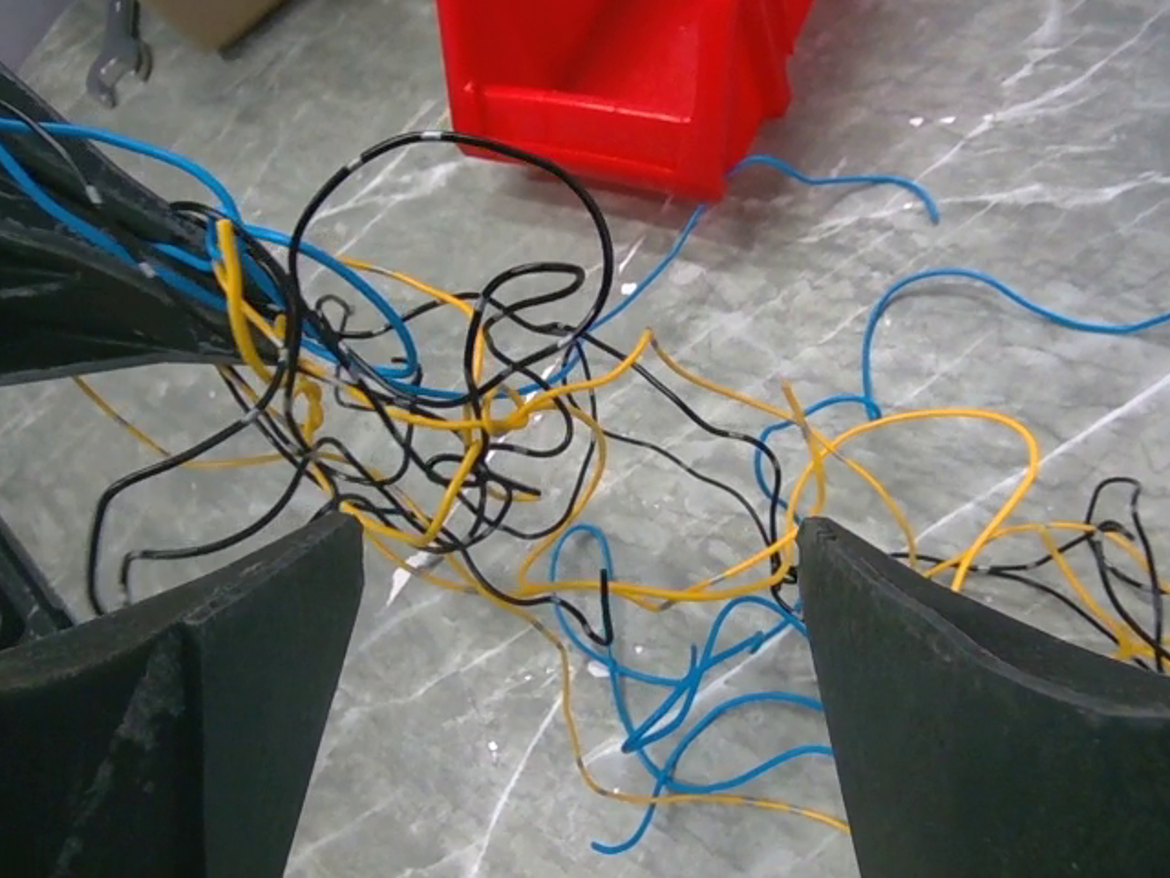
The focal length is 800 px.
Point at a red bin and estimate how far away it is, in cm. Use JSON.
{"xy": [638, 63], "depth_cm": 34.4}
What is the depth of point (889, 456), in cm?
25.6
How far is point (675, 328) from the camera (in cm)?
29.8
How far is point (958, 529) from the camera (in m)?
0.241
